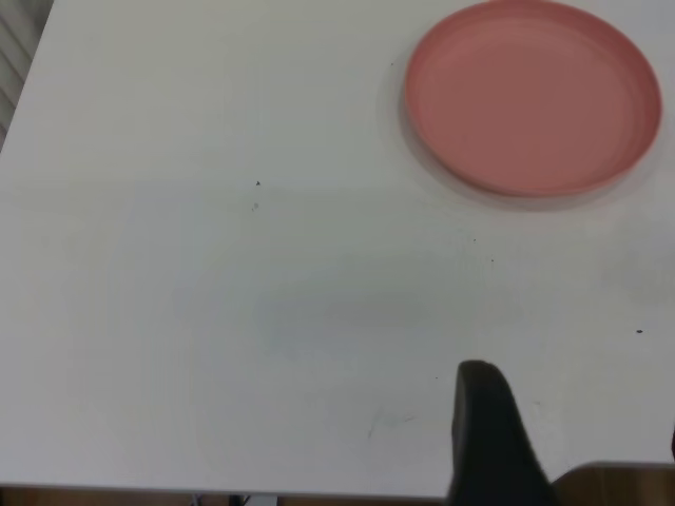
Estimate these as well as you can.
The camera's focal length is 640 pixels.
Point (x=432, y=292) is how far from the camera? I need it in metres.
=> 0.470 metres or so.
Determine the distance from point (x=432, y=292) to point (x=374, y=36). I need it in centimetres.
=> Close to 25.2 centimetres.
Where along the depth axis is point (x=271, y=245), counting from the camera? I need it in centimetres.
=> Depth: 49.2 centimetres.
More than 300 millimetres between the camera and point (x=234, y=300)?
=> yes
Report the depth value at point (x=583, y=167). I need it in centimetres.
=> That's 51.1 centimetres.
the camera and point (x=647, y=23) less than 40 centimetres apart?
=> no
